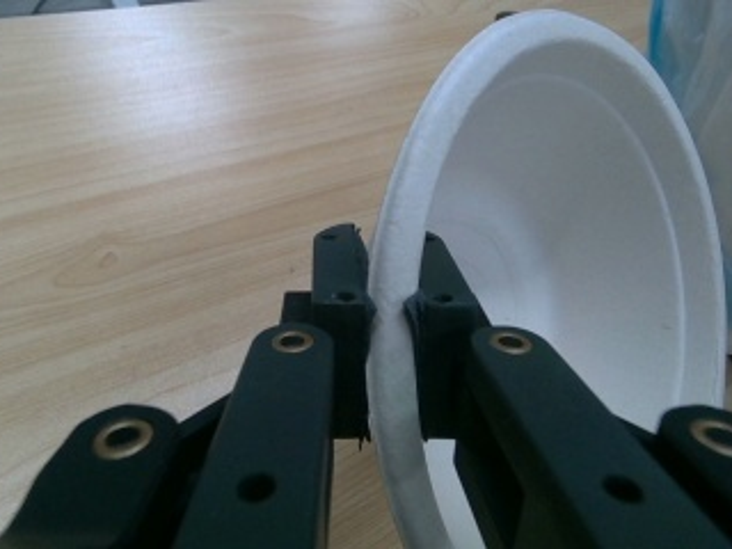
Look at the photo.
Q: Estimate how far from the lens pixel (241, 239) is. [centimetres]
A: 24.1 centimetres
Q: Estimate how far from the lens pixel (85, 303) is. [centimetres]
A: 20.3 centimetres
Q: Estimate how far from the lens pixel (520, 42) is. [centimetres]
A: 11.5 centimetres
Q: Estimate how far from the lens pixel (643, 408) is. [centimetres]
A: 18.8 centimetres
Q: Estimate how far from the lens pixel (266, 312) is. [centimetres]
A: 22.2 centimetres
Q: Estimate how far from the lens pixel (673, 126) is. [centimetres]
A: 17.4 centimetres
